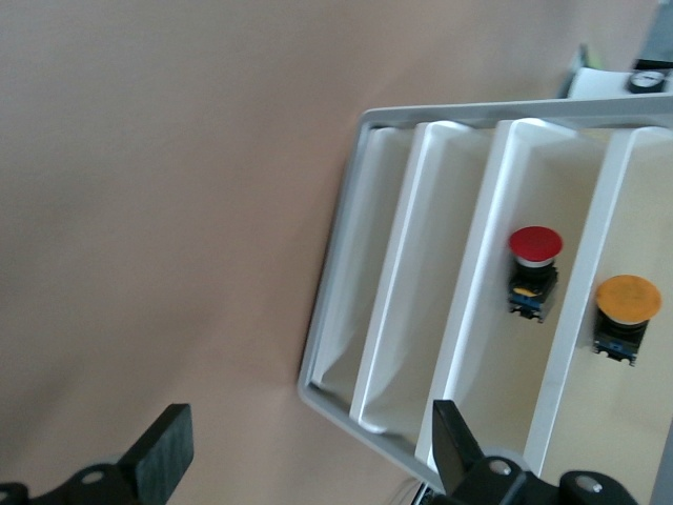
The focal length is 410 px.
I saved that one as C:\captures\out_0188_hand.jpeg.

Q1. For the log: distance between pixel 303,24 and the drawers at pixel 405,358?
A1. approx. 29 cm

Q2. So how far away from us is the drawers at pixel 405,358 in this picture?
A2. approx. 35 cm

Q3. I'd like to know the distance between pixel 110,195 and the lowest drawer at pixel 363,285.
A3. approx. 23 cm

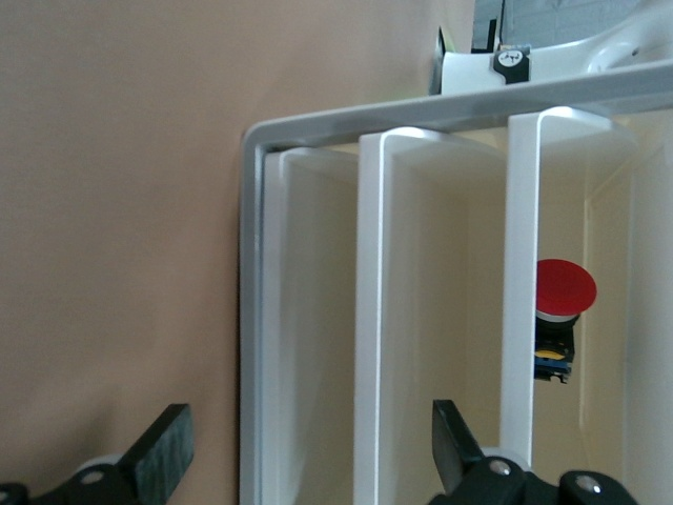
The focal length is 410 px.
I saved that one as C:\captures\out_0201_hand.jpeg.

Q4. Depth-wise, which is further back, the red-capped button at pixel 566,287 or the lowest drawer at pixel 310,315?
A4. the lowest drawer

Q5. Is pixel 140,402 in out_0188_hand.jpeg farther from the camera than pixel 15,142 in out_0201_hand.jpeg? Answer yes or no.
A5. yes

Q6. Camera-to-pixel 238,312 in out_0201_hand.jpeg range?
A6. approx. 24 cm

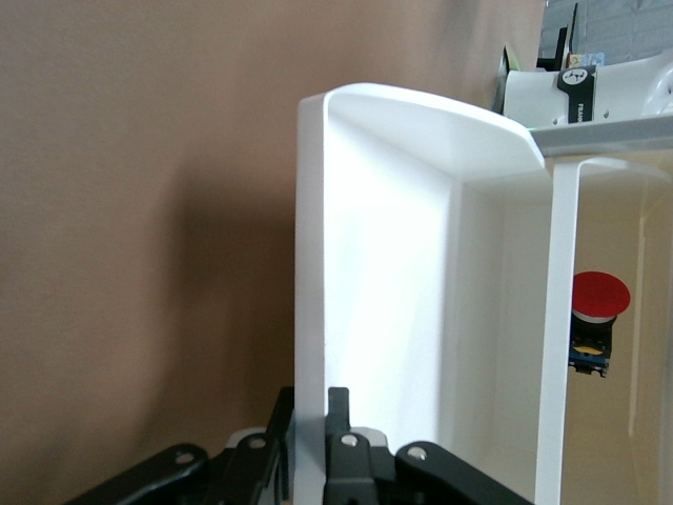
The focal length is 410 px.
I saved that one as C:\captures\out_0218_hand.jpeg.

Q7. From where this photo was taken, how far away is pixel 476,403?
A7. approx. 28 cm

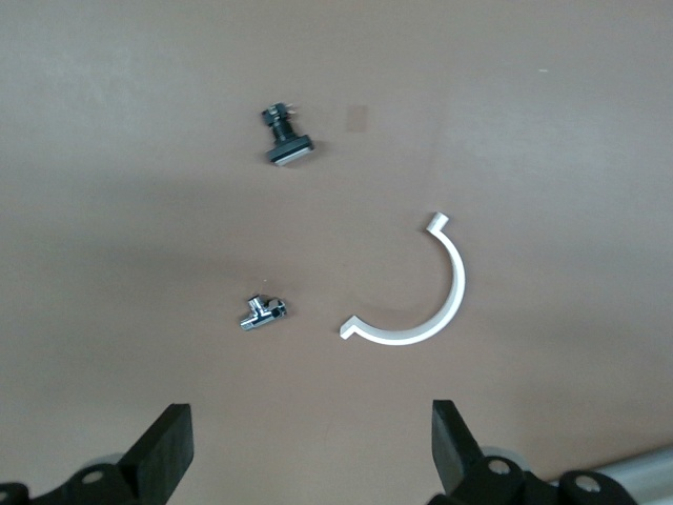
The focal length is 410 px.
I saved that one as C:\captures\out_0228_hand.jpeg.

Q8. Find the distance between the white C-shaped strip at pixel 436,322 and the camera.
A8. approx. 51 cm

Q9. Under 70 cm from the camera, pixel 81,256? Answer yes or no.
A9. yes

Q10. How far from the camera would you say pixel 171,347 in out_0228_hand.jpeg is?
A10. approx. 54 cm

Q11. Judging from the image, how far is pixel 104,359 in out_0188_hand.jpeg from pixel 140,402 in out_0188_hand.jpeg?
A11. approx. 5 cm

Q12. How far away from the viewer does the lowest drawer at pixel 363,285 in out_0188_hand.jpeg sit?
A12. approx. 40 cm

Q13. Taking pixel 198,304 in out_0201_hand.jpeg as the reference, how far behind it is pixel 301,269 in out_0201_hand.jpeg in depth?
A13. approx. 3 cm

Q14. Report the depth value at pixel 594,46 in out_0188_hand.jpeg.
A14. approx. 80 cm

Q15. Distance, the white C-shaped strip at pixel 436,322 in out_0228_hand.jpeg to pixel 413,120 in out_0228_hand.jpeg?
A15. approx. 25 cm

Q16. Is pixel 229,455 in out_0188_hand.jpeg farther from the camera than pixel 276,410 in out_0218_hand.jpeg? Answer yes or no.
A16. yes

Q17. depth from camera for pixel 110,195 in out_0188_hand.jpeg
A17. approx. 25 cm

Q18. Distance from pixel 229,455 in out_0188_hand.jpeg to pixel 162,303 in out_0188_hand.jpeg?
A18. approx. 17 cm

